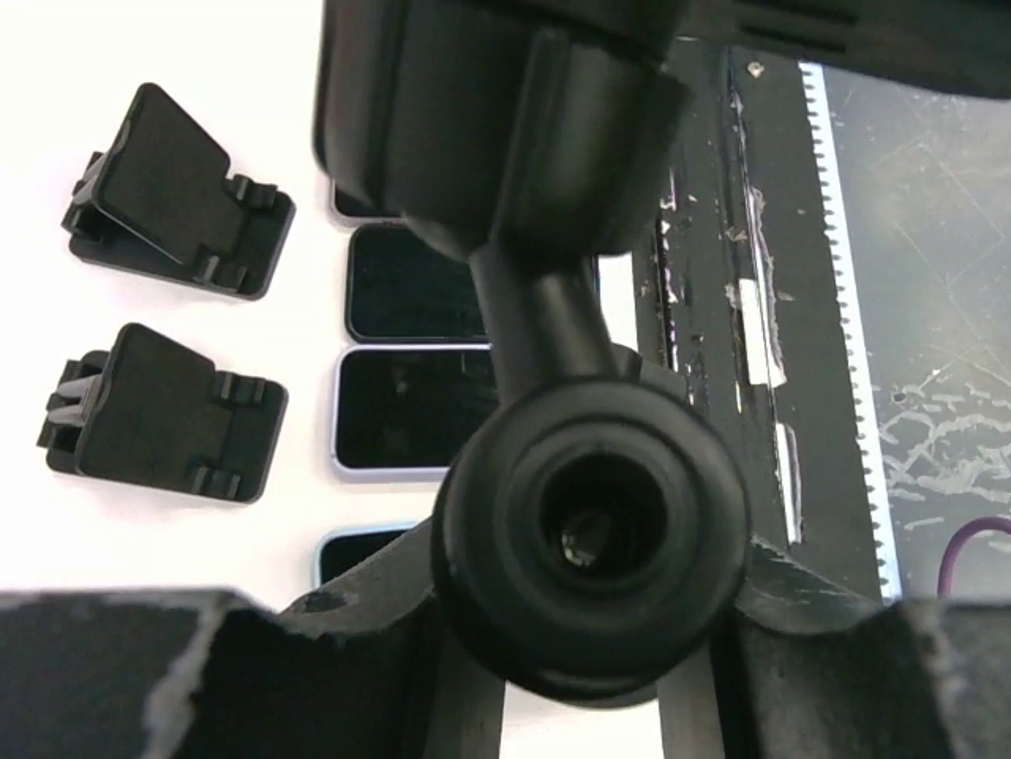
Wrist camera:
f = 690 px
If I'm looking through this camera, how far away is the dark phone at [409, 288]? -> approximately 0.409 m
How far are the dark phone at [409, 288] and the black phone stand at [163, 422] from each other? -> approximately 0.148 m
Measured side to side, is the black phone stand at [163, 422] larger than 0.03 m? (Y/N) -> Y
